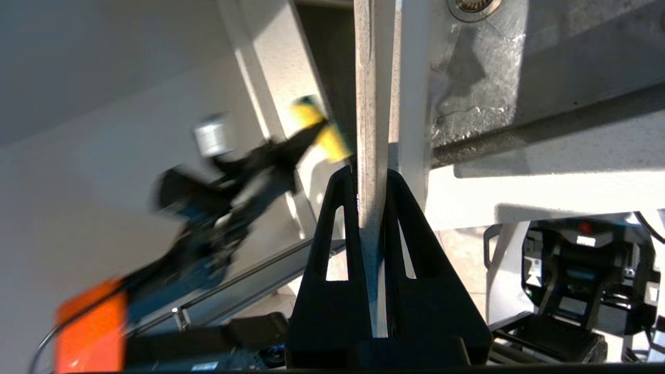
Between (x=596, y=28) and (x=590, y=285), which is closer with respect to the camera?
(x=596, y=28)

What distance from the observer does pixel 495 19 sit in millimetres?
632

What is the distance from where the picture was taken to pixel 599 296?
1.016 m

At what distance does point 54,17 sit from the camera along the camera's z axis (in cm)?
67.1

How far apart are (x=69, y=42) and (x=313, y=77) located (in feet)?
1.661

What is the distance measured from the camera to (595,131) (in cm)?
36.2

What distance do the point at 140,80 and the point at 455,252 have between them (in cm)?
153.2

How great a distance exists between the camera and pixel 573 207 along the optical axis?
39.5 centimetres

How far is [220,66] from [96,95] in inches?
11.66

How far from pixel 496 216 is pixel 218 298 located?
589 millimetres

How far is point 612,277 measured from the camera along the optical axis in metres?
1.061

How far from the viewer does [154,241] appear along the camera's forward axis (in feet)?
2.319

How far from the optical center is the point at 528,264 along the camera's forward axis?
4.046ft

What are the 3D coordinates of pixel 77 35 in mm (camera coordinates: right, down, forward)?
(-535, -318, 689)

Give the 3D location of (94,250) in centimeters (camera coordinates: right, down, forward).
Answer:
(-46.7, 12.3, 64.4)

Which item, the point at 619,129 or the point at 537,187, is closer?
the point at 619,129

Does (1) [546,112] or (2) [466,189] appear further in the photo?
(1) [546,112]

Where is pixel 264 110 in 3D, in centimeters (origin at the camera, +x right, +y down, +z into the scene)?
(-18.7, -20.9, 90.1)

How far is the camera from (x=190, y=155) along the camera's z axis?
78.0 cm

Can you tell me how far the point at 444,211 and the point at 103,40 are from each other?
787mm

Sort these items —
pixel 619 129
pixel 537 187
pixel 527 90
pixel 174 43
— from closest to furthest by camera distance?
pixel 619 129
pixel 537 187
pixel 527 90
pixel 174 43

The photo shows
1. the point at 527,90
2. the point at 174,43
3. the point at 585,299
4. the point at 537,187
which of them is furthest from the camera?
the point at 585,299

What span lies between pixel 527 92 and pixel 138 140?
2.606 feet
